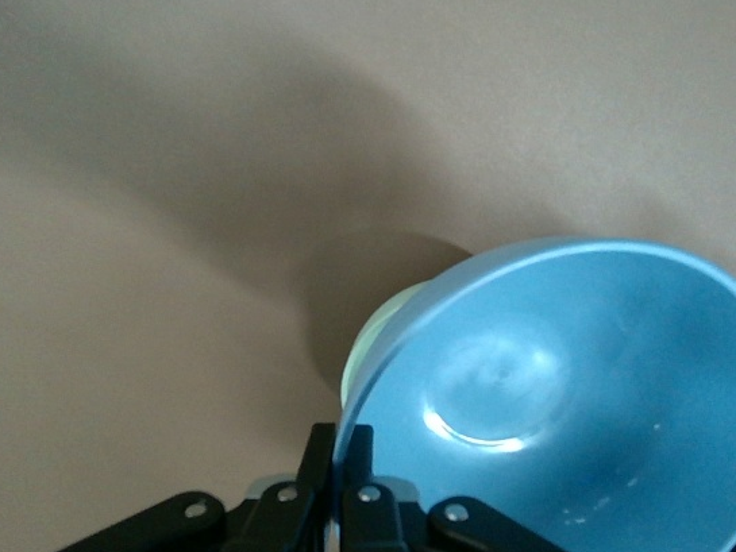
Is the green bowl at 373,350 nearer the camera than the spot at 449,263, or is it the reverse? The green bowl at 373,350 is closest.
Judge whether the spot at 524,516 lies more than 36 centimeters away from the camera. no
How far away does the spot at 581,81 sit from the point where this was shot? (in centimeters) Close to 28 centimeters.
If I'm looking through this camera, how far away is the spot at 389,276? (in centimeters) Its depth is about 32 centimeters.
how far between the spot at 524,516 and the green bowl at 373,350
(in centimeters) I get 10 centimeters.
How much extra depth does the spot at 173,130 have over the spot at 365,478? (in centimeters) My estimate is 15 centimeters.
